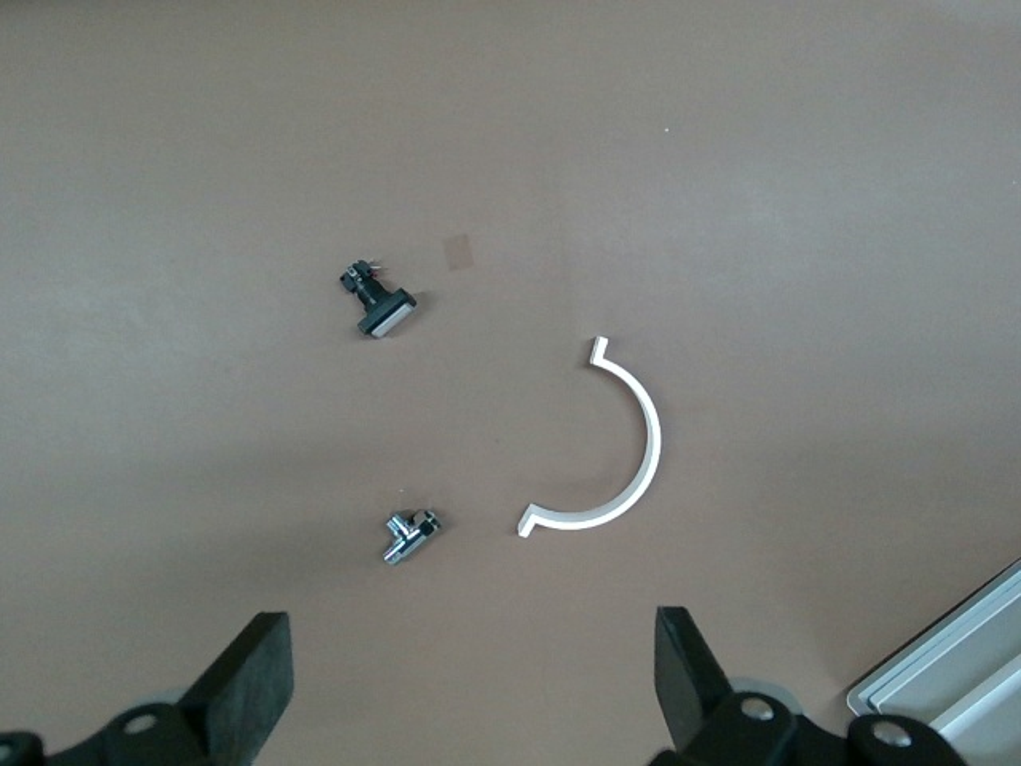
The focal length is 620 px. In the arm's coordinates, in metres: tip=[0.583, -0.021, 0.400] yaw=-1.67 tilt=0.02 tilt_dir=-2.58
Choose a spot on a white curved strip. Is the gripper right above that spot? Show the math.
White curved strip: pixel (608, 511)
Going straight down, the gripper lands at: (498, 410)
Gap right in the image ≈ 0.099 m
Gap up in the image ≈ -0.094 m
Image right, in the arm's axes = (cos(yaw), sin(yaw)) = (cos(-1.67), sin(-1.67)) = (-0.099, -0.995)
Image up, in the arm's axes = (-sin(yaw), cos(yaw)) = (0.995, -0.099)
Move = gap right · image right + gap up · image up = 0.099 · (-0.099, -0.995) + (-0.094) · (0.995, -0.099) = (-0.103, -0.089) m
New position = tip + move = (0.583, -0.021) + (-0.103, -0.089) = (0.480, -0.110) m
Distance to move = √((-0.103)² + (-0.089)²) = 0.136 m
Lined up (within 0.02 m)? 0.136 ≥ 0.02, so no
